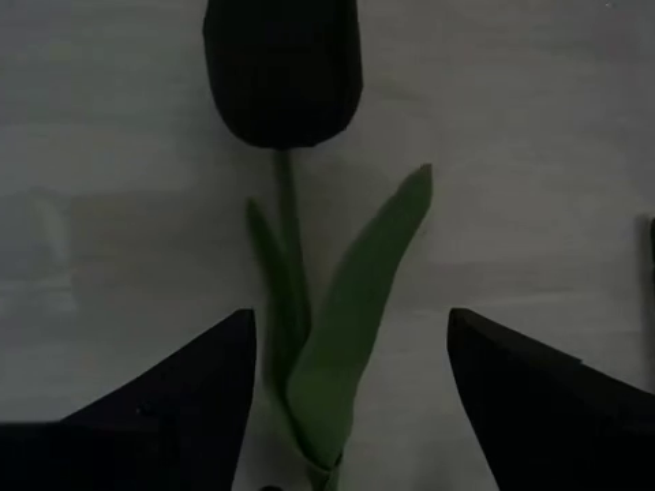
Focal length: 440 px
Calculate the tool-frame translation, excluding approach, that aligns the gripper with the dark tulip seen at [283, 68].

left: 1.7 cm; up: 6.0 cm

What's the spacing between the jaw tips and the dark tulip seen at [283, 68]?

6.3 cm

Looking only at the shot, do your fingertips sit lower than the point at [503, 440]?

no

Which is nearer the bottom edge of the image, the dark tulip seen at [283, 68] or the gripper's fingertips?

the gripper's fingertips

